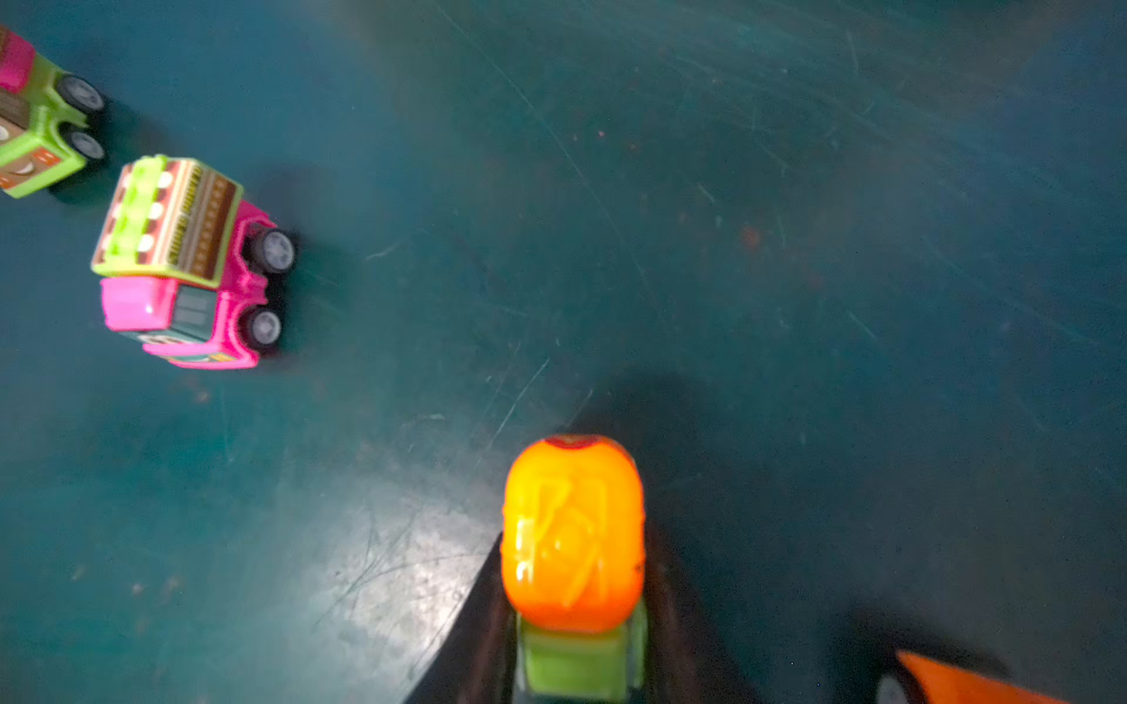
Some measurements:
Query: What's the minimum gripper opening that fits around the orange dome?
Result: ~1.0 inches
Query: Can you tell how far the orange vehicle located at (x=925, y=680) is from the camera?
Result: ~3.0 inches
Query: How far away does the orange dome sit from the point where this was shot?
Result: ~2.6 inches
